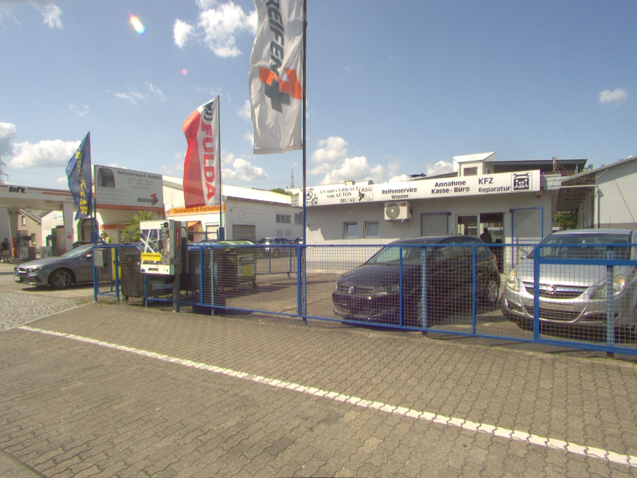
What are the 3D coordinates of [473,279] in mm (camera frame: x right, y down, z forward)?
(1942, 486, 4891)

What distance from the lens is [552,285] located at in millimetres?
5332

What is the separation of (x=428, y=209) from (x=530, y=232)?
345 centimetres

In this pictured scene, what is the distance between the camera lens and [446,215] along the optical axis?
14.3 m

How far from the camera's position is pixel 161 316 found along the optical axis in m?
7.17

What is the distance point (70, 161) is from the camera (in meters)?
17.0

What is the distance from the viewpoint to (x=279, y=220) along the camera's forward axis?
36.0 meters

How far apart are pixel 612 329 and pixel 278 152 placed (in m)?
4.87

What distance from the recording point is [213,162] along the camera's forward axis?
13057mm

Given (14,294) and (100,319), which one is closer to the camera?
(100,319)

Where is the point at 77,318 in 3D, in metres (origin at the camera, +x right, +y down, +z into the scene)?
(-4.58, 1.45, 7.40)

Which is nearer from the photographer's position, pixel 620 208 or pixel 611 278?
pixel 611 278

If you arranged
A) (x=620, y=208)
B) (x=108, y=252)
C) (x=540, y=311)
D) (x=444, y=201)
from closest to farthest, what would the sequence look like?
1. (x=540, y=311)
2. (x=108, y=252)
3. (x=444, y=201)
4. (x=620, y=208)

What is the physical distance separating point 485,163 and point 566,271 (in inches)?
2931

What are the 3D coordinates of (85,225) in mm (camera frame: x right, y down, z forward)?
(-25098, -1417, 42167)

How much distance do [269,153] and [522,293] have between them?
13.6 ft

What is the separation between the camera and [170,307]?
8.94 m

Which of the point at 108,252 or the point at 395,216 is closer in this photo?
the point at 108,252

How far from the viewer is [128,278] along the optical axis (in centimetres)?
886

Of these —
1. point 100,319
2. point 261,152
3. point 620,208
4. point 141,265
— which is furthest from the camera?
point 620,208

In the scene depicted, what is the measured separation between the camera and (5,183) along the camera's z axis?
24.7 m

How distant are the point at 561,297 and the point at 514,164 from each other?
243 ft

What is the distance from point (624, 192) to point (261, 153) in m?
30.5
